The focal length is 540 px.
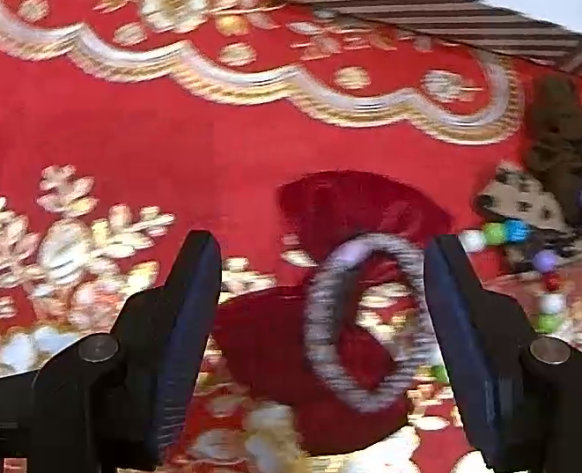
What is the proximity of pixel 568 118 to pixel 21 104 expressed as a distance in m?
0.24

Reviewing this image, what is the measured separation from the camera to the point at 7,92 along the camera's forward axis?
211 millimetres

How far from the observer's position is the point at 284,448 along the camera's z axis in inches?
7.96

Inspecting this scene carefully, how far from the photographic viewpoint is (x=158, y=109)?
0.22m

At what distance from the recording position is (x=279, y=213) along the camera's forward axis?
0.22 meters

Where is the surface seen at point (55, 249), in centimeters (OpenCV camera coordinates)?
(-9.6, 0.9, 20.7)

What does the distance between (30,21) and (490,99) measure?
0.22 metres

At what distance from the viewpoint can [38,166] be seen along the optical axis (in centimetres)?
21.2

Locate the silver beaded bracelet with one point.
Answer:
(360, 324)

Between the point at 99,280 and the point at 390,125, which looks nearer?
the point at 99,280

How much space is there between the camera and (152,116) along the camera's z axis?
0.22 m

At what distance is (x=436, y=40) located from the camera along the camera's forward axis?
241mm

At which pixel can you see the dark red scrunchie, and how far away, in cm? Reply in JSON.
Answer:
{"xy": [292, 337], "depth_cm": 20.0}

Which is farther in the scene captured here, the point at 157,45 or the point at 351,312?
the point at 157,45

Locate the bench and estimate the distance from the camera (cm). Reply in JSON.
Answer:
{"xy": [46, 144], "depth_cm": 21.3}

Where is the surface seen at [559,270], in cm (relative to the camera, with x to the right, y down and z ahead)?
(10.9, 1.8, 20.5)

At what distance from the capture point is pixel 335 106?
22.9 cm

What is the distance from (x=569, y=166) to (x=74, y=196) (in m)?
0.21

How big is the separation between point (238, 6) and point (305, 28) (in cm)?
3.4
